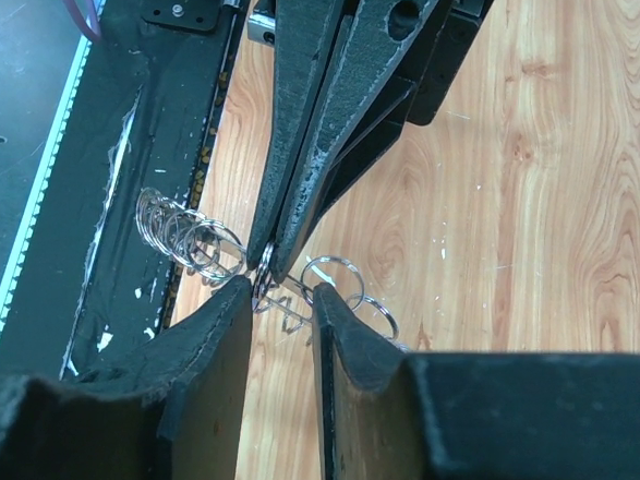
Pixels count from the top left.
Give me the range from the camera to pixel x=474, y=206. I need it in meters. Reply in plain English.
Pixel x=474, y=206 sits about 0.415 m away.
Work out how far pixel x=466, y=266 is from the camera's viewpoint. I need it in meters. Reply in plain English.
Roughly 0.402 m.
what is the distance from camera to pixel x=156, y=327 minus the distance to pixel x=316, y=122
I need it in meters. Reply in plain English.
0.238 m, approximately.
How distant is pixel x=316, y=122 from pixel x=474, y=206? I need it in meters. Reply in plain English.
Roughly 0.318 m.
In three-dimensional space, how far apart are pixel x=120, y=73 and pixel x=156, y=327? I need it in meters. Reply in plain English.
It's about 0.228 m.
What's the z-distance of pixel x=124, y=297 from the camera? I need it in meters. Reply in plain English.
That's 0.368 m.
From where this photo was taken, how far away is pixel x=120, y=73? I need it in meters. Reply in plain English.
Pixel x=120, y=73 sits about 0.408 m away.
